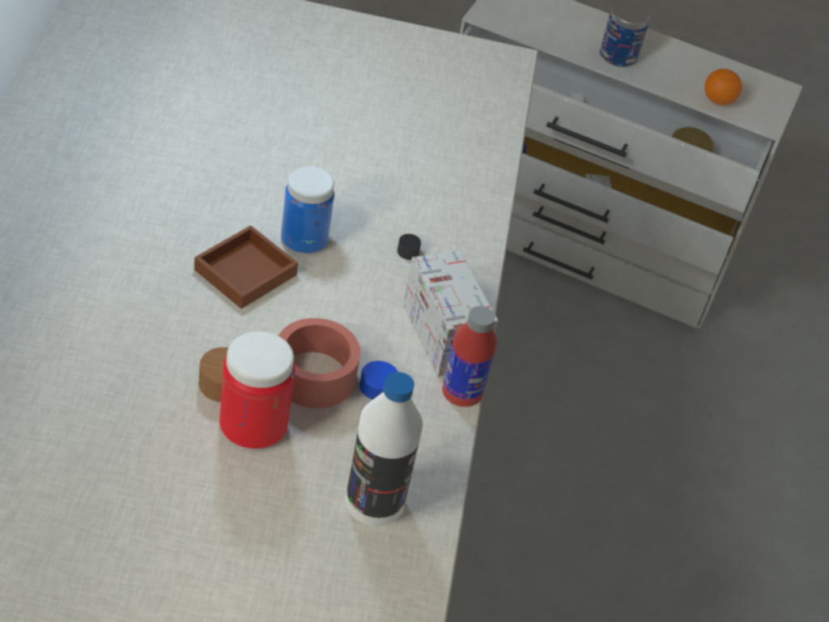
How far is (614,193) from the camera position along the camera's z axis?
296.7 centimetres

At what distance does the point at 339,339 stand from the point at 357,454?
0.225 m

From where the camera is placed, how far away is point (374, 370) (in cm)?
169.4

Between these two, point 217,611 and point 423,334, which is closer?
point 217,611

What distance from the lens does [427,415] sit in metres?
1.685

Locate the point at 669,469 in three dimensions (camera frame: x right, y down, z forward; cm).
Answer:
(51.1, 31.7, 289.1)

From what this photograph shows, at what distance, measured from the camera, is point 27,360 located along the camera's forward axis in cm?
165.4

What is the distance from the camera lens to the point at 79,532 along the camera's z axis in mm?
1504

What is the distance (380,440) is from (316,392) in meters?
0.202

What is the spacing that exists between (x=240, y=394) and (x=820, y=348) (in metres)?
1.980

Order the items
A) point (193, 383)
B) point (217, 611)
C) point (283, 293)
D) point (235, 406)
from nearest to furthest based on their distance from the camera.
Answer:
point (217, 611)
point (235, 406)
point (193, 383)
point (283, 293)

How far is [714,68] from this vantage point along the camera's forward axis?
2.942 meters

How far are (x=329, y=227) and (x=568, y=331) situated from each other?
137.3 cm

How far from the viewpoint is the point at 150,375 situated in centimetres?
166.5

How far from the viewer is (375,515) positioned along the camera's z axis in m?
1.550

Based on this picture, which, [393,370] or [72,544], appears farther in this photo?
[393,370]

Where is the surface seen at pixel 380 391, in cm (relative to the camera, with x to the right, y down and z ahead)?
(-4.0, 9.4, 167.7)
